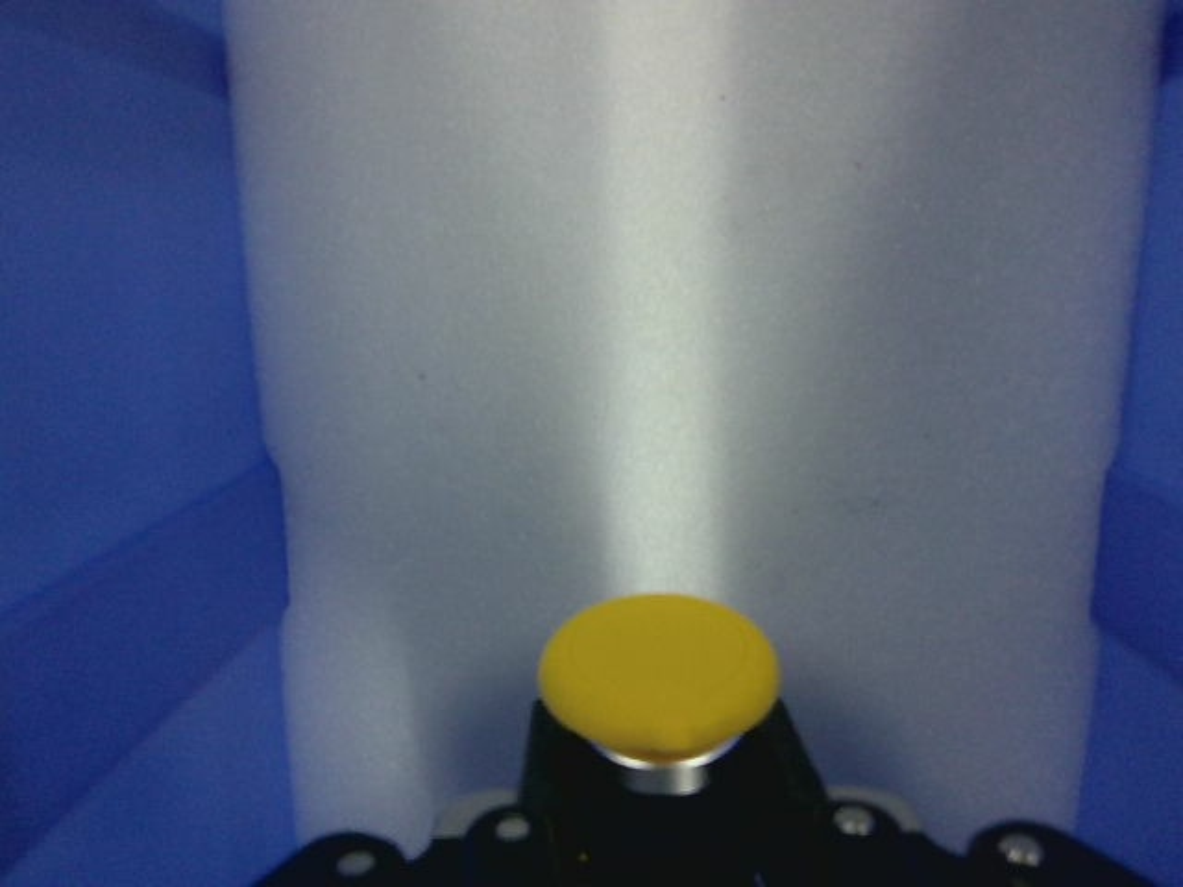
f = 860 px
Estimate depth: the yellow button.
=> 14.5 centimeters
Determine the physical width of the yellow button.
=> 4.1 centimeters
